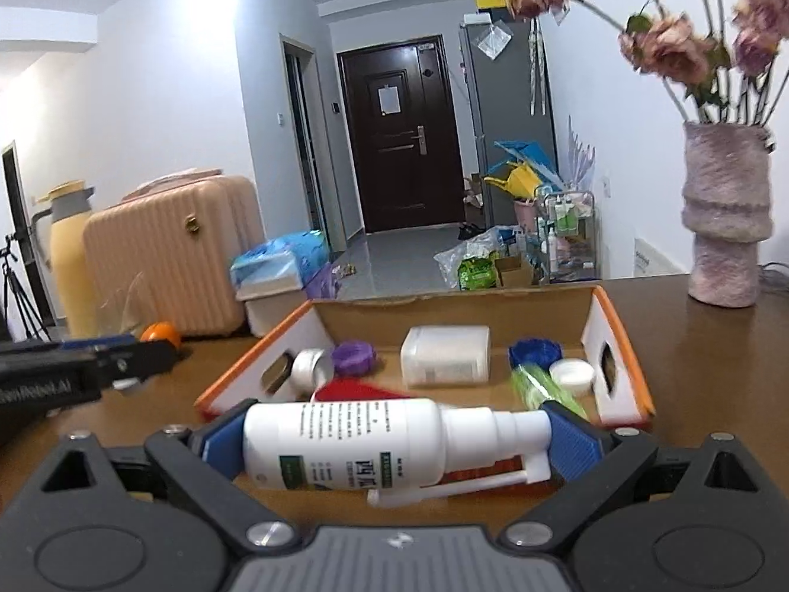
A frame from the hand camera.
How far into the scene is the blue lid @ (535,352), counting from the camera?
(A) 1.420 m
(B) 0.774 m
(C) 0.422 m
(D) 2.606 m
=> (C)
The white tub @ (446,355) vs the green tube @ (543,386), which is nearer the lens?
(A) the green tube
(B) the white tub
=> (A)
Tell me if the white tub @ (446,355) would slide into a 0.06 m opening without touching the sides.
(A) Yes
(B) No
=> (B)
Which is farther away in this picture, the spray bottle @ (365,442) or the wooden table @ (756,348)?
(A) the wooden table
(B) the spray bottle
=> (A)
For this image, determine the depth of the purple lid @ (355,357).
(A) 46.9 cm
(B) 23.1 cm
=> (A)
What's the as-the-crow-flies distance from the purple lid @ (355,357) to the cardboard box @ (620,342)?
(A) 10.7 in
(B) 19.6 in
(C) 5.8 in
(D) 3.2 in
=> (A)
